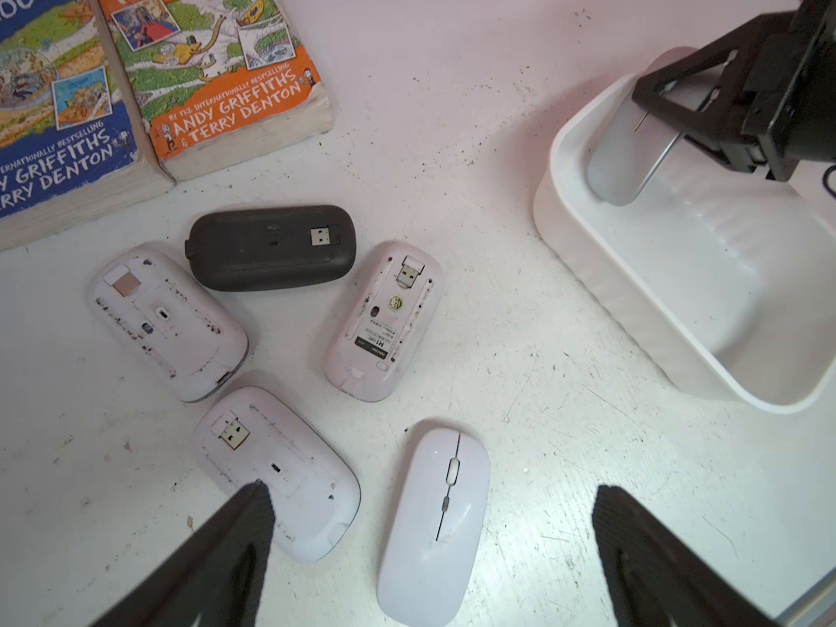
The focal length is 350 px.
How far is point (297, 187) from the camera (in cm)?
28.7
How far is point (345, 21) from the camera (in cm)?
33.6
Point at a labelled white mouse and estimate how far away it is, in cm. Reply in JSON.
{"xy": [252, 440], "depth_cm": 21.9}
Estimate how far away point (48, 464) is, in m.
0.220
